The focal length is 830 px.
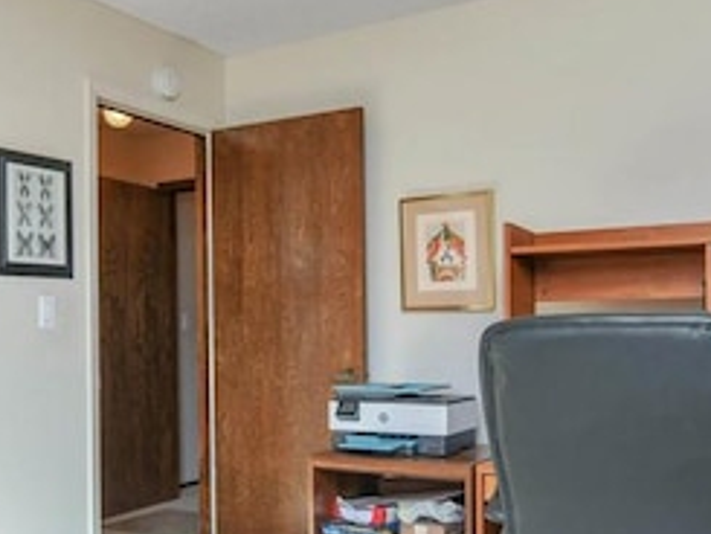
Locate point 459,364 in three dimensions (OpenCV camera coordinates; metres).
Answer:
(0.41, 0.40, 3.42)

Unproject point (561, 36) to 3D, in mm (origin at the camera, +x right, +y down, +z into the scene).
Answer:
(755, -857, 3278)

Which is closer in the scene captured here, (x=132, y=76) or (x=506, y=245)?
(x=506, y=245)

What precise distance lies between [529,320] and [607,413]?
24cm

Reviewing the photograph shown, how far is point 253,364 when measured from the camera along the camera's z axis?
3.71m

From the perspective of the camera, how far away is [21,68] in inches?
116

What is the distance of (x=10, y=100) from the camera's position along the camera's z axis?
288 centimetres

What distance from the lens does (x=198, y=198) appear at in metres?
3.92

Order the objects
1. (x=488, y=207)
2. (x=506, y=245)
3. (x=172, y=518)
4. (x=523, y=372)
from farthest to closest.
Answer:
(x=172, y=518) → (x=488, y=207) → (x=506, y=245) → (x=523, y=372)

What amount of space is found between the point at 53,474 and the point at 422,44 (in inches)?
89.0

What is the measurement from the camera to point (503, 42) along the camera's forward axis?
11.1ft

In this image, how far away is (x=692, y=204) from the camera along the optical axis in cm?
304

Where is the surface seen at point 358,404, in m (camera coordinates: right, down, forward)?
(0.00, 0.50, 2.96)

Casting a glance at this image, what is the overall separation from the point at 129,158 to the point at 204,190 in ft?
5.94

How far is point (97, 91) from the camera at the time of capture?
3239 mm

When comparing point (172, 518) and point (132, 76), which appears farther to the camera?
point (172, 518)

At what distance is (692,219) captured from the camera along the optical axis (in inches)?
119

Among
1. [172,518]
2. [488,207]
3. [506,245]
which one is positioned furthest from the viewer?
[172,518]

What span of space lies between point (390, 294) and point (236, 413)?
90 cm

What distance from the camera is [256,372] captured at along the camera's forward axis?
3698 millimetres

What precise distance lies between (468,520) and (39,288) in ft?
5.55

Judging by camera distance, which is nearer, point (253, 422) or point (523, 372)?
point (523, 372)

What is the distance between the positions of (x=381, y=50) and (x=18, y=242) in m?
1.73
